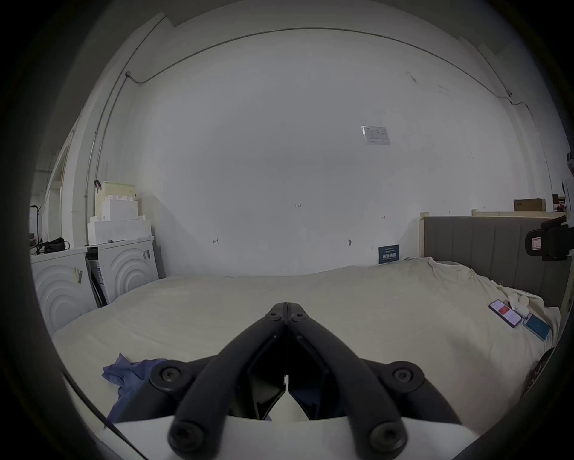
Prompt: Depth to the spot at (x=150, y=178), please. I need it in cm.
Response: Approx. 124.6 cm.

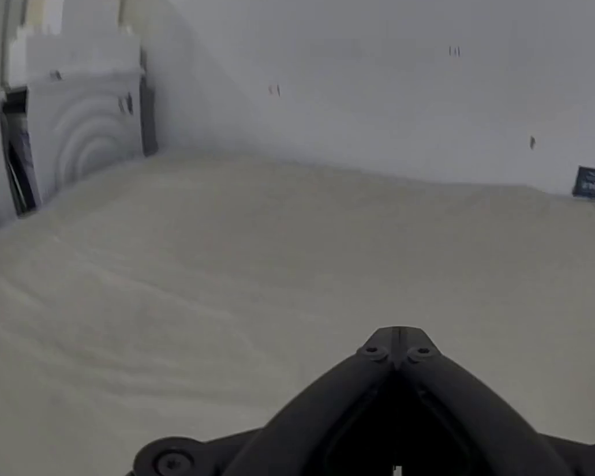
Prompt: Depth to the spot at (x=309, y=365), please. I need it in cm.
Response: Approx. 40.3 cm.

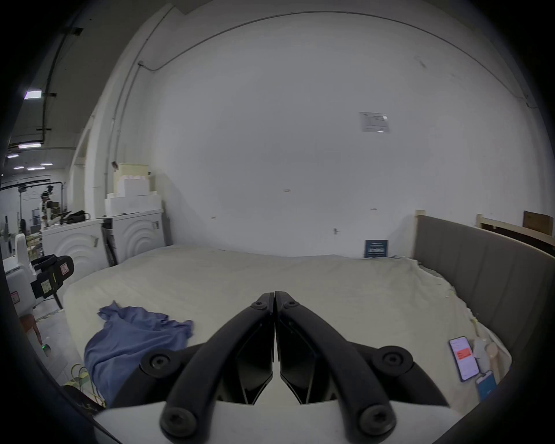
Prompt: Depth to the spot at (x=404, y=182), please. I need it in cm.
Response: Approx. 90.3 cm.

